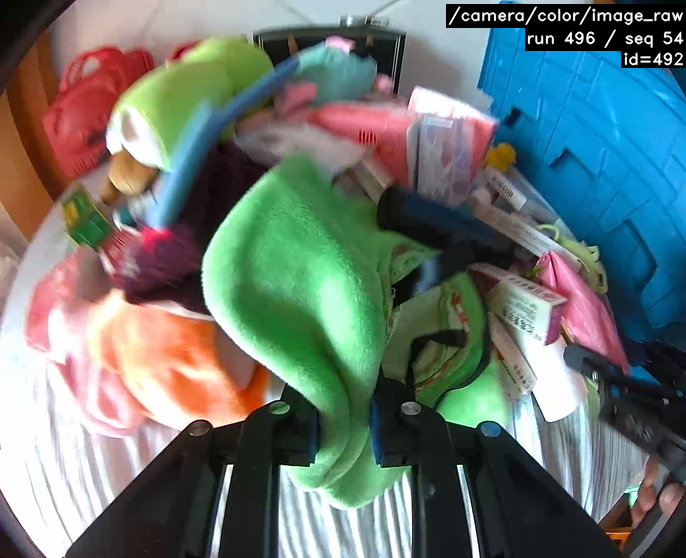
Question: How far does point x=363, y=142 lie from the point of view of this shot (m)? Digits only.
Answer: 0.17

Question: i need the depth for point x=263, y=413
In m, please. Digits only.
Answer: 0.07

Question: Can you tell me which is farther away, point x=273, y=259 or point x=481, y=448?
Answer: point x=273, y=259

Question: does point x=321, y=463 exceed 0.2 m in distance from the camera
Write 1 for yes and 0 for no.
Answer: 0

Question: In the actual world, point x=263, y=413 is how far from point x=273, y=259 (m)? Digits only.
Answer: 0.05

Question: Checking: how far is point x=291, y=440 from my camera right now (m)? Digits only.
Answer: 0.07

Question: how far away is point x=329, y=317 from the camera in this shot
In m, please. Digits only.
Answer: 0.08

